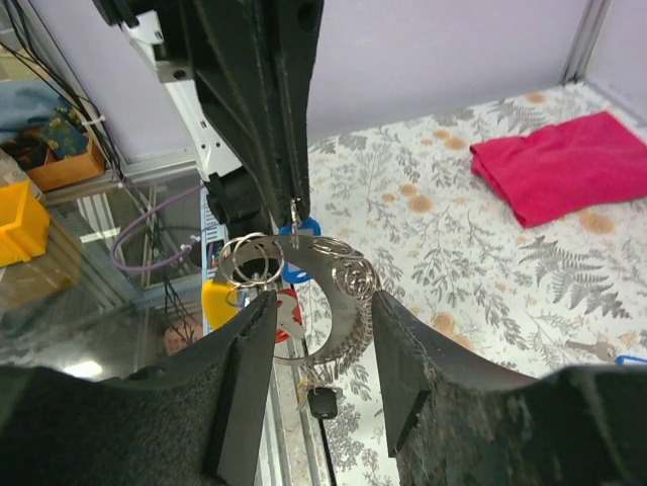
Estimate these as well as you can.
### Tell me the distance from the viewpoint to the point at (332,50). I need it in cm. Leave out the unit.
74.9

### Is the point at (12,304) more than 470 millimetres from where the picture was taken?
Yes.

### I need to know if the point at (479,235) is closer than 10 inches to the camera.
No.

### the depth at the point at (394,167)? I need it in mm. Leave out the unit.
725

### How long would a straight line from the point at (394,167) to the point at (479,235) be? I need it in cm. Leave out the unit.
20.8

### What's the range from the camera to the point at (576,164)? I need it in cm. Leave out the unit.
63.0

